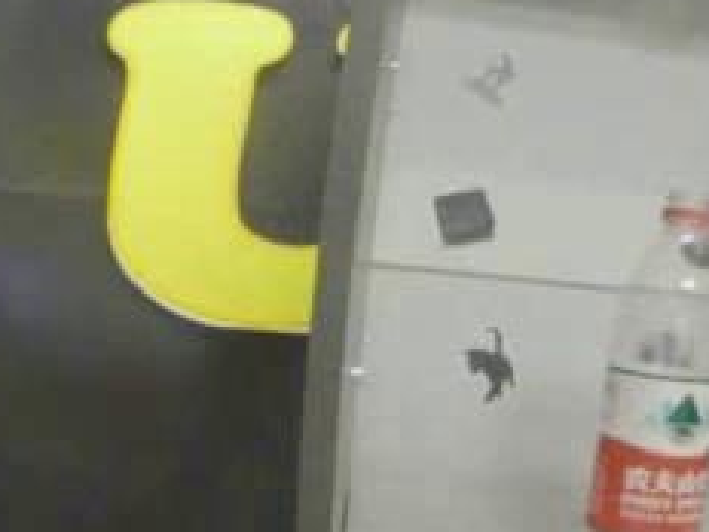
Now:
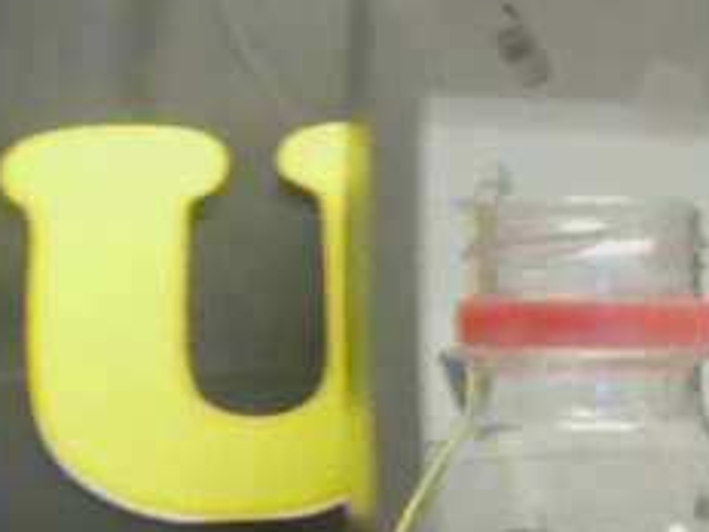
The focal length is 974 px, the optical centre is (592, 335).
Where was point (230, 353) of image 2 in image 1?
[278, 193]
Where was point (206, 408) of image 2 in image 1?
[249, 234]
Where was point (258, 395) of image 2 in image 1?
[293, 228]
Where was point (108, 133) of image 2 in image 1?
[199, 6]
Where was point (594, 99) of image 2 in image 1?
[591, 14]
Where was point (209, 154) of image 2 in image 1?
[280, 31]
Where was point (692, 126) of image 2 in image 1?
[673, 45]
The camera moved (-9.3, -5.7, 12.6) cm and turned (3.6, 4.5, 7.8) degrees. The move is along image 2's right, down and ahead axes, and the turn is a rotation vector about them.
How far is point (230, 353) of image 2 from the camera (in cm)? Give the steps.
Match in image 1: (278, 193)
Lens distortion: too large to triangulate
Depth ≈ 67.0 cm
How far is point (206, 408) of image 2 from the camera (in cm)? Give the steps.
Match in image 1: (249, 234)
Lens distortion: too large to triangulate
Depth ≈ 64.4 cm
